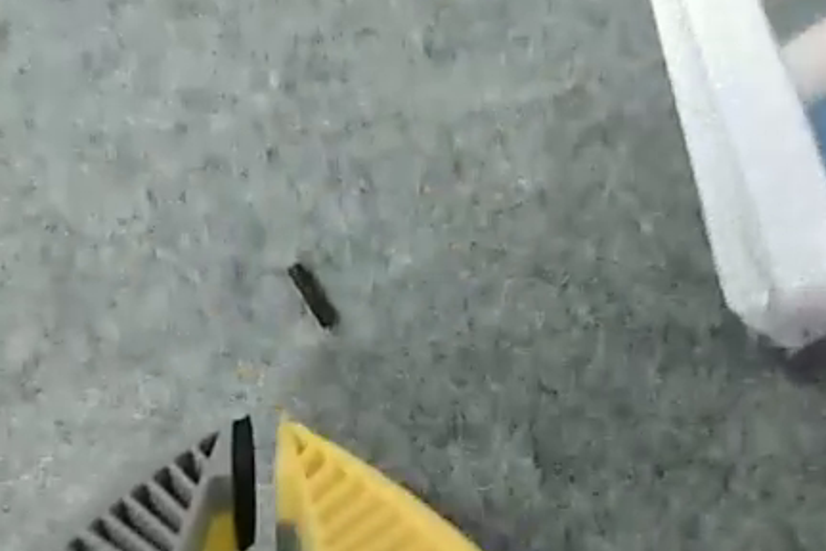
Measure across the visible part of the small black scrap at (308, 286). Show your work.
Real size ≈ 1.3 cm
Edges: (294, 263), (334, 328)
Apparent size = √((334 − 294)² + (328 − 263)²) = 76 px
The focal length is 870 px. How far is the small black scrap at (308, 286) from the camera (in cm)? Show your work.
Depth = focal length × real size ÷ apparent size = 870 × 1.3 ÷ 76 = 14.9 cm
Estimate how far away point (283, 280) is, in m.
0.152
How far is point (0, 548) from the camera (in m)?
0.153
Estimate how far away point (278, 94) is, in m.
0.157
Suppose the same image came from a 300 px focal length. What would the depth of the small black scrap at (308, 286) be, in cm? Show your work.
Depth = focal length × real size ÷ apparent size = 300 × 1.3 ÷ 76 = 5.1 cm
